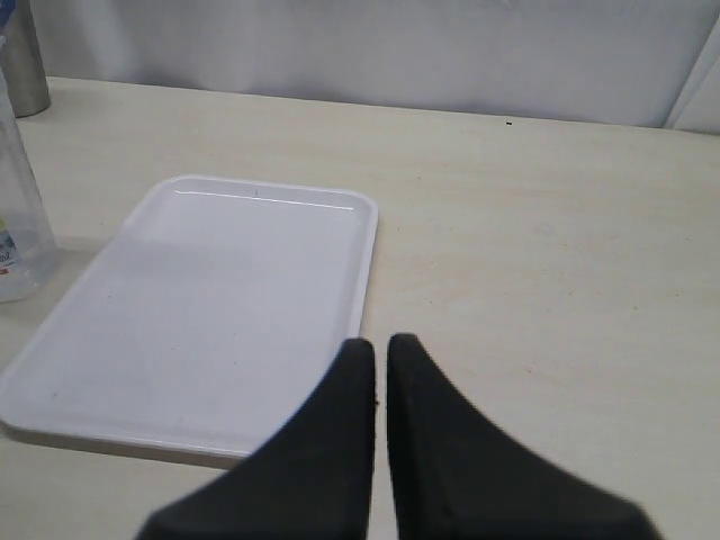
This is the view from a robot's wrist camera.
Where along the depth axis is the point at [207, 308], counting from the camera, in inches? Use a full sentence.
The point at [207, 308] sits 15.7in from the camera.
farther from camera: the point at [129, 342] or the point at [440, 176]? Use a full sentence.
Depth comparison of the point at [129, 342] and the point at [440, 176]: the farther is the point at [440, 176].
Guess how far the point at [583, 232] is from the lens. I need it in inches. Use a full sentence.
The photo places the point at [583, 232] at a depth of 19.5in.
nearer the camera? the point at [207, 480] or the point at [252, 317]
Use a full sentence.
Comparing the point at [207, 480] and the point at [252, 317], the smaller distance from the camera belongs to the point at [207, 480].
Depth reading at the point at [140, 331], in inches? Use a full sentence.
The depth at the point at [140, 331] is 14.9in.
How far is it from the point at [207, 480] over to the point at [440, 176], in inches? Use a full sentence.
Going straight from the point at [207, 480] to the point at [440, 176] covers 14.6in.
Taking depth into account, what's the distance between the point at [129, 342] and the point at [252, 317], in inches? Use a full sentence.
Taking depth into account, the point at [129, 342] and the point at [252, 317] are 3.2in apart.
Tell me the distance between the point at [140, 331] and the point at [207, 308]. I need it in inches. Use a full sentence.
The 3D distance between the point at [140, 331] and the point at [207, 308] comes to 1.8in.
